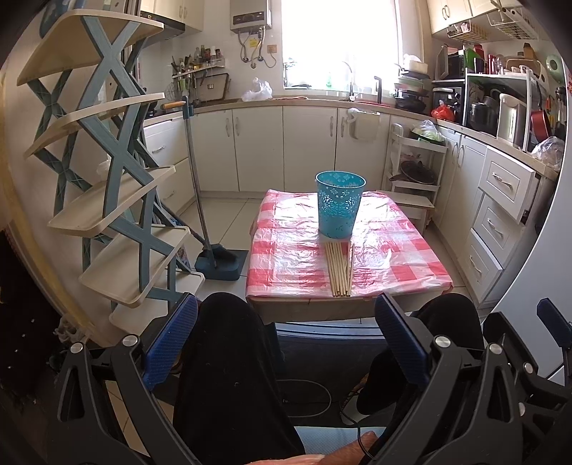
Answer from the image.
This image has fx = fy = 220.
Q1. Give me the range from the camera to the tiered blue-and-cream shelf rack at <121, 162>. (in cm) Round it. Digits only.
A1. 26

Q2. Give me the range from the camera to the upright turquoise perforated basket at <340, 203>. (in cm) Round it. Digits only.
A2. 54

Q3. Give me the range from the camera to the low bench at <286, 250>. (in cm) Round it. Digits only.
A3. 56

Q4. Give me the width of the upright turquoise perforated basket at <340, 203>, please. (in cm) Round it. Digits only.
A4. 11

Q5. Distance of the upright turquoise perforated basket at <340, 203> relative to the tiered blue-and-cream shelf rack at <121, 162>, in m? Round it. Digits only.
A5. 0.49

